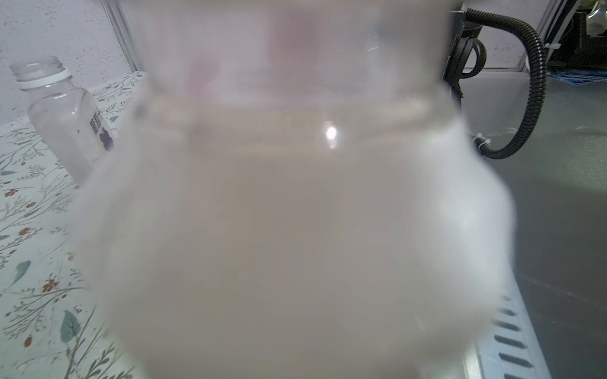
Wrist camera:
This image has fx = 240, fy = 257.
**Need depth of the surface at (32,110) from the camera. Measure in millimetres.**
~211 millimetres.

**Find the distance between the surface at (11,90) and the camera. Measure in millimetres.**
~495 millimetres.

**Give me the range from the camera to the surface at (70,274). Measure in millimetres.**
~228 millimetres.

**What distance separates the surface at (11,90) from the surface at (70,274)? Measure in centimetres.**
~55.6 centimetres.

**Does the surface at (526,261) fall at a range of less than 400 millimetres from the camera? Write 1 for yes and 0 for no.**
1

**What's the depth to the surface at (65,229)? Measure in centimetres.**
~27.0 centimetres.

